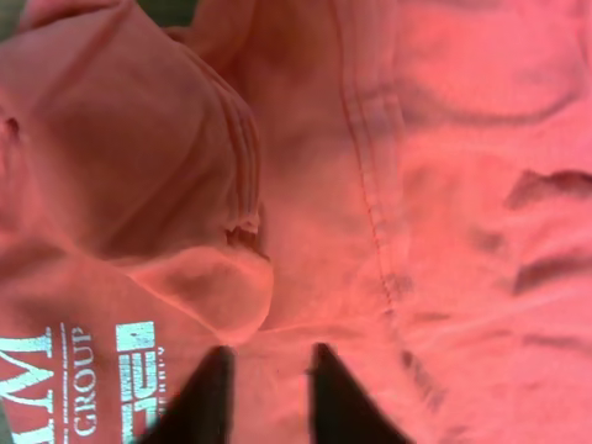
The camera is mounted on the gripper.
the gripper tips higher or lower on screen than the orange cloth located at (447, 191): lower
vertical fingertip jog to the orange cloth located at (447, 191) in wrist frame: up by 0.8 cm
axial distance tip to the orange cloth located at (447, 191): 9.2 cm
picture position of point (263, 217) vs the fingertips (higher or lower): higher
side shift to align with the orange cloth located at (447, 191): right by 8.1 cm
